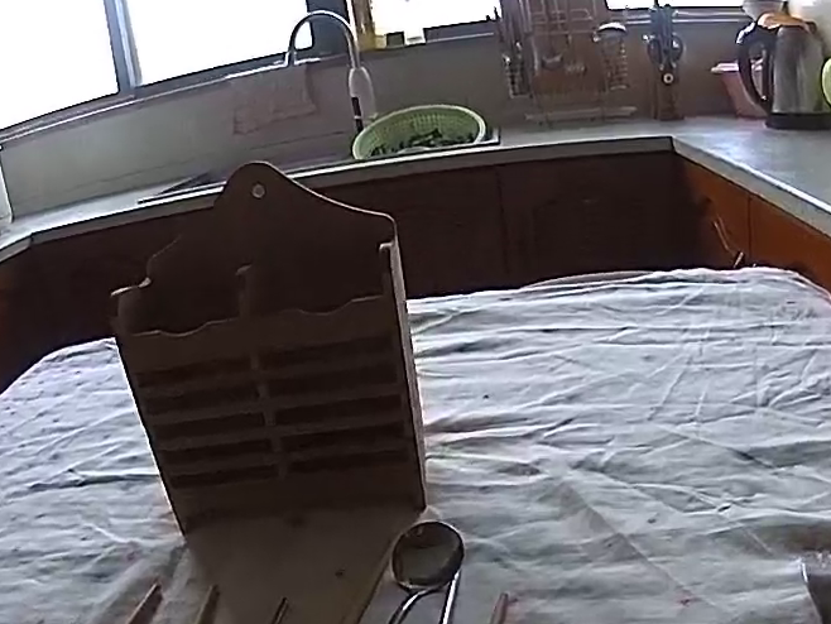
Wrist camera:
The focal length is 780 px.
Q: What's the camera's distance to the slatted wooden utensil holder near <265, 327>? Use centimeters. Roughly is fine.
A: 38 cm
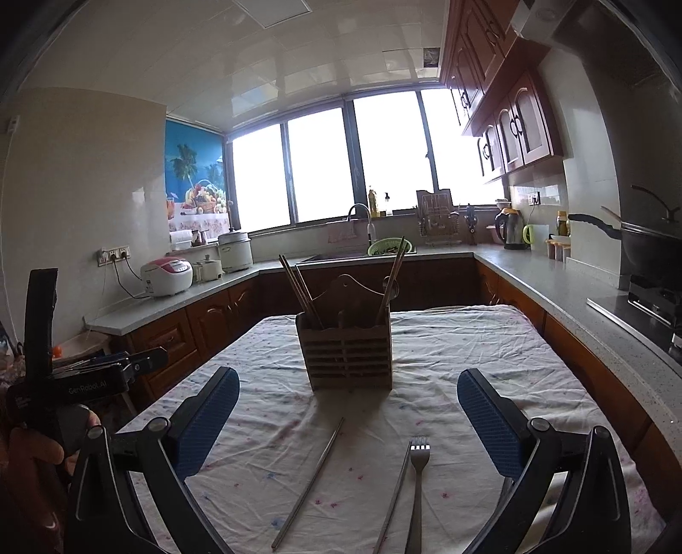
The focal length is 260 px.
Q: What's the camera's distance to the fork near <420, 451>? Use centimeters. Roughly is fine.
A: 26 cm
